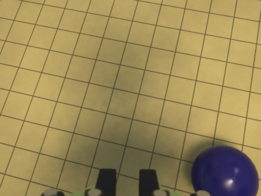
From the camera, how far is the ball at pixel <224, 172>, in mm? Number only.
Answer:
147
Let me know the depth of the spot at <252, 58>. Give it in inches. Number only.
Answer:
8.2
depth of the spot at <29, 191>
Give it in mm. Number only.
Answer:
194
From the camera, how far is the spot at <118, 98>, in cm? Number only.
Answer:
20.8
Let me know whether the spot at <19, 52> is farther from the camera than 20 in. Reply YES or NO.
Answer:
NO
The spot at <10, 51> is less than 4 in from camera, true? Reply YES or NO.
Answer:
NO
